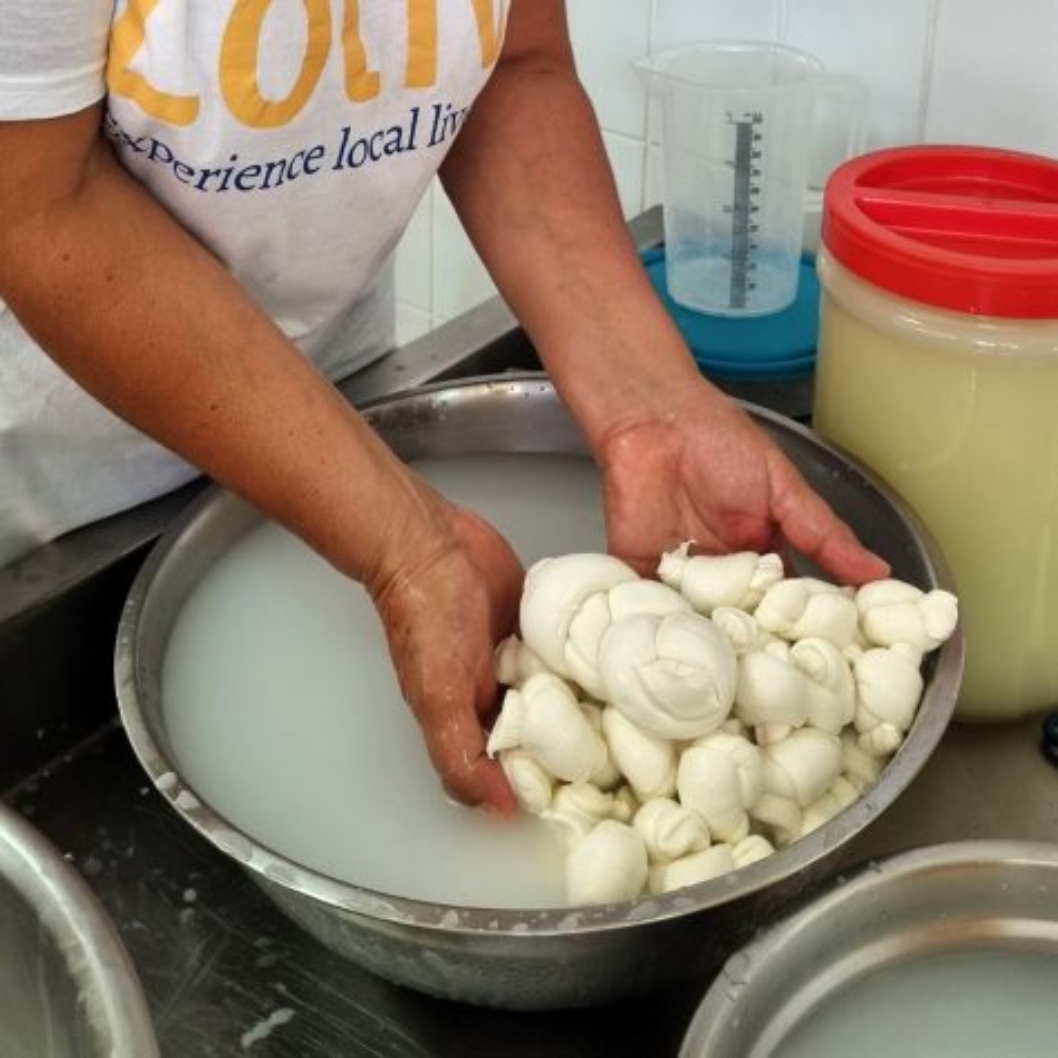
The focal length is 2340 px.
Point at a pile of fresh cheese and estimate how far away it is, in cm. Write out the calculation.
Position in the image: (699, 710)
Edges: (489, 755), (949, 635)
Size in the image = sqrt((949 - 489)^2 + (755 - 635)^2) = 475 px
Actual size: about 22.3 cm
Depth = focal length * actual size / size in the image = 2340 * 22.3 / 475 = 109.9 cm
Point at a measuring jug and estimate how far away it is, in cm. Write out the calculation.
Position in the image: (742, 166)
Edges: (724, 315), (760, 43)
Size in the image = sqrt((760 - 724)^2 + (315 - 43)^2) = 274 px
Actual size: about 19.0 cm
Depth = focal length * actual size / size in the image = 2340 * 19.0 / 274 = 162.3 cm
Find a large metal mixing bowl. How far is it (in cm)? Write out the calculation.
Position in the image: (492, 931)
Edges: (123, 717), (914, 771)
Size in the image = sqrt((914 - 123)^2 + (771 - 717)^2) = 793 px
Actual size: about 35.3 cm
Depth = focal length * actual size / size in the image = 2340 * 35.3 / 793 = 104.2 cm
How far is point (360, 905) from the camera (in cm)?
99.8
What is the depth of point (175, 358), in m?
1.120
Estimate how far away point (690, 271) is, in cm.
164.2
